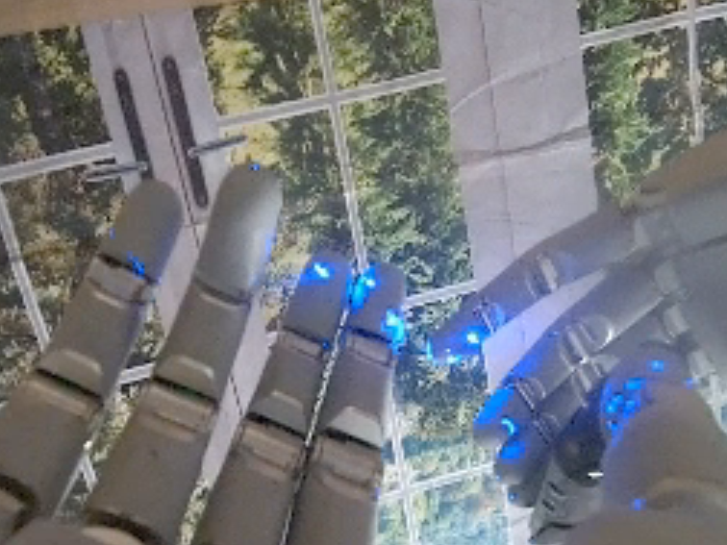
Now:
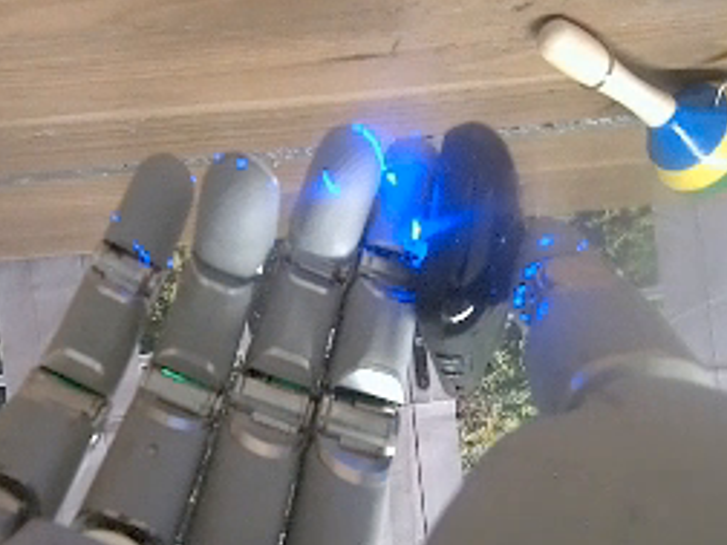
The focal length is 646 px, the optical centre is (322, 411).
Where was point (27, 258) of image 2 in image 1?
out of view
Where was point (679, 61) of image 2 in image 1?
out of view
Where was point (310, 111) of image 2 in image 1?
out of view
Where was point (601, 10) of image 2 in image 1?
out of view
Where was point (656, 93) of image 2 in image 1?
out of view
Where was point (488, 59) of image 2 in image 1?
out of view
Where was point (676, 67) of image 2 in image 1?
out of view
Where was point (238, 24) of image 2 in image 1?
out of view
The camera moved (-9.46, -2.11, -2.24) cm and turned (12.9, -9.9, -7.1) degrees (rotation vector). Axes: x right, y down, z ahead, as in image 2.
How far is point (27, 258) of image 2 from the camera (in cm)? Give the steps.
Match in image 1: out of view, so can't triangulate
Depth ≈ 66.7 cm
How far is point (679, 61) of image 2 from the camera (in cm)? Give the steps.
Match in image 1: out of view, so can't triangulate
Depth ≈ 33.4 cm
